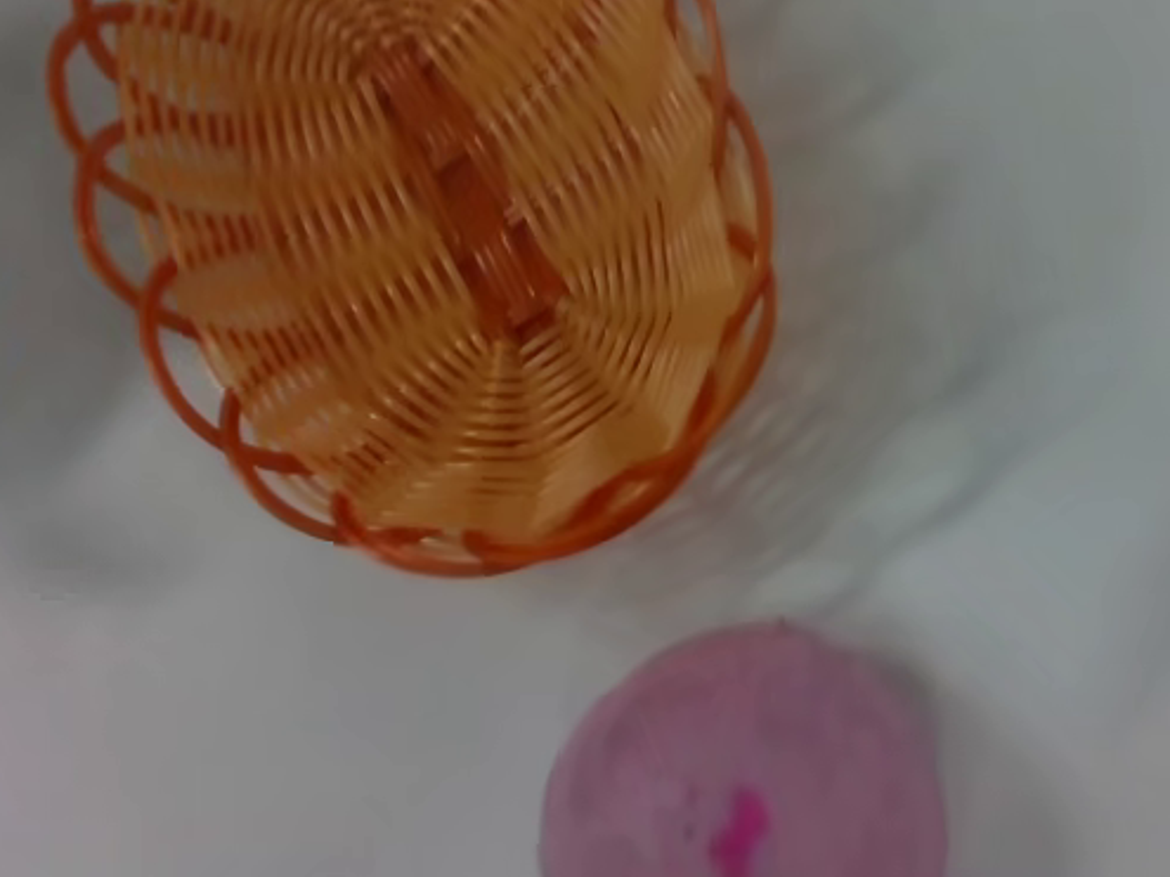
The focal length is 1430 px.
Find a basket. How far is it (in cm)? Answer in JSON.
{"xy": [433, 161], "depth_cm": 29.6}
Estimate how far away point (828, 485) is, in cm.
26.6
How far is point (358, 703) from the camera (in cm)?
27.5
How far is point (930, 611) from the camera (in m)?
0.256
